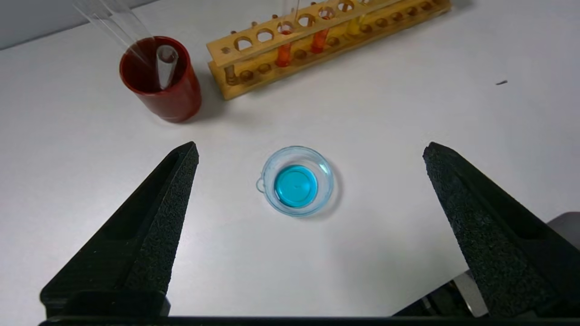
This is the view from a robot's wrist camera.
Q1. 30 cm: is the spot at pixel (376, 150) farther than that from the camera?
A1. yes

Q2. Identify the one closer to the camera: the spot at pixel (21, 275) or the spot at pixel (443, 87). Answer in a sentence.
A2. Pretty sure it's the spot at pixel (21, 275).

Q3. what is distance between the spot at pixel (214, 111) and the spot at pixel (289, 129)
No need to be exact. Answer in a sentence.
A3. My estimate is 11 cm.

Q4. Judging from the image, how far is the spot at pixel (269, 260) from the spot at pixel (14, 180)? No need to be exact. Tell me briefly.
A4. 35 cm

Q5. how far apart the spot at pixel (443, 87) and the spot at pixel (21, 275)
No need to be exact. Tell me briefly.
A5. Close to 63 cm.

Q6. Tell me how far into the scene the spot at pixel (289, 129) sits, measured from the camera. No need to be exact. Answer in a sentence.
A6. The spot at pixel (289, 129) sits about 42 cm away.

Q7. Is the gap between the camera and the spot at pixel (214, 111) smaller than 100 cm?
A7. yes

